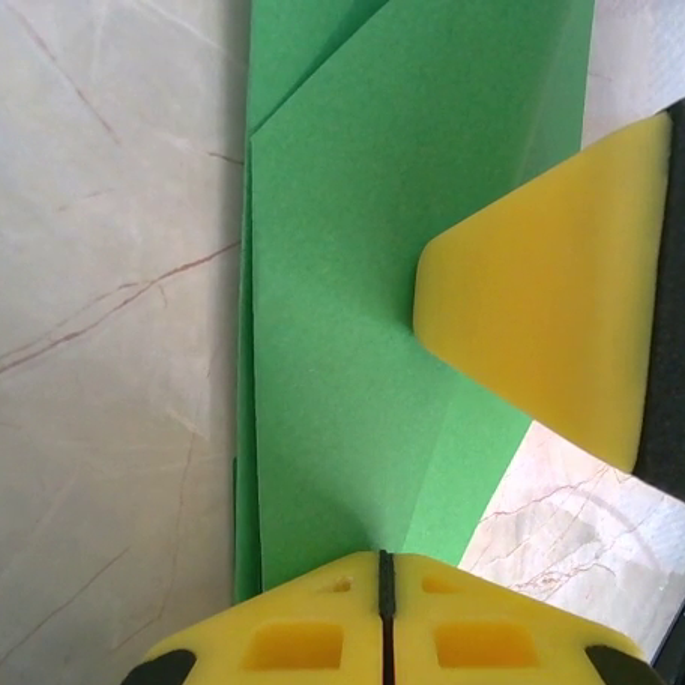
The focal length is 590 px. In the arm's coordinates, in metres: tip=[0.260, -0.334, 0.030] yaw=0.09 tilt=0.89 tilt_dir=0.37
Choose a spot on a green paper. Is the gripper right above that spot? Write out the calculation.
Green paper: at (448, 98)
Where the gripper would land: (330, 557)
Offset right in the image ≈ 0.023 m
Offset up in the image ≈ 0.075 m
Image right, in the arm's axes = (cos(yaw), sin(yaw)) = (cos(0.09), sin(0.09)) = (0.996, 0.090)
Image up, in the arm's axes = (-sin(yaw), cos(yaw)) = (-0.090, 0.996)
Move = offset right * image right + offset up * image up = 0.023 * (0.996, 0.090) + 0.075 * (-0.090, 0.996) = (0.016, 0.077) m
New position = tip + move = (0.260, -0.334) + (0.016, 0.077) = (0.276, -0.257) m
Distance to move = sqrt(0.016^2 + 0.077^2) = 0.079 m
Lined up (within 0.02 m)? 0.079 >= 0.02, so no
